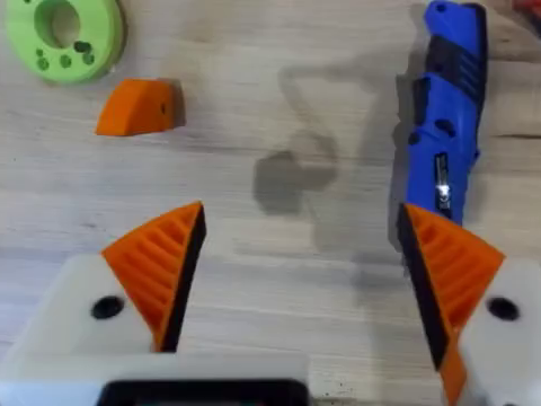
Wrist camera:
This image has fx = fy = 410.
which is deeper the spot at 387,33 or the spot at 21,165 The spot at 21,165
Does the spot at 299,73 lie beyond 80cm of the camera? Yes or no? No
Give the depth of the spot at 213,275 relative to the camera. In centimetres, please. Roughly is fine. 39cm
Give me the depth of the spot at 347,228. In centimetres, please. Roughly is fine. 36cm
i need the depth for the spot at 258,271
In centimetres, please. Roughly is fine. 38cm
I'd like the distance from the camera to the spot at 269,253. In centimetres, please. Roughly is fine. 38cm
